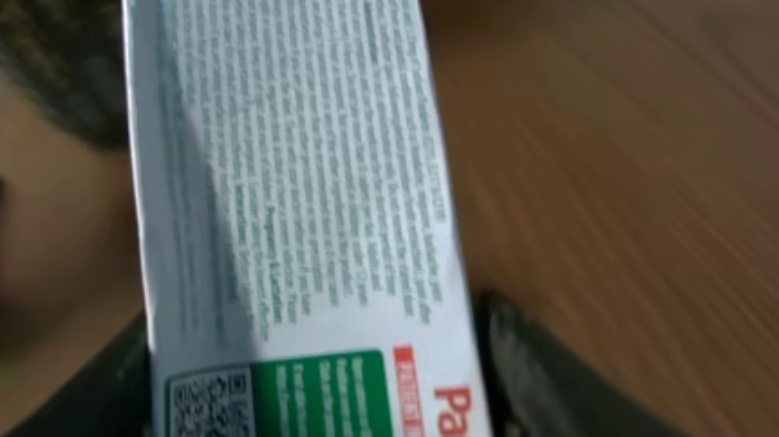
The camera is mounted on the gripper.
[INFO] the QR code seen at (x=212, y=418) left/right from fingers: left 13 mm
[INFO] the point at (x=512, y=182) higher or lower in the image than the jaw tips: higher
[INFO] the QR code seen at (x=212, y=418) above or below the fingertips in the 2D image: below
